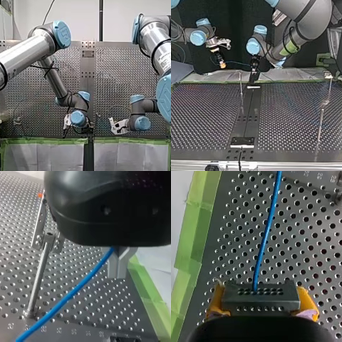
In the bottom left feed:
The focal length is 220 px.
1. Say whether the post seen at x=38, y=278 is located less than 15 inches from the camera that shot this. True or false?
true
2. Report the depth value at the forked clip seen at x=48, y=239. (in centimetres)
23.2 centimetres
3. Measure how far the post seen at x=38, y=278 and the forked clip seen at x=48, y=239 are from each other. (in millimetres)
56 millimetres
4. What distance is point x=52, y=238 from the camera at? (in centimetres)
23.2 centimetres
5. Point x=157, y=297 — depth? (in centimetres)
41.7 centimetres
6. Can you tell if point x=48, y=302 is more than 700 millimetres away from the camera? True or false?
false
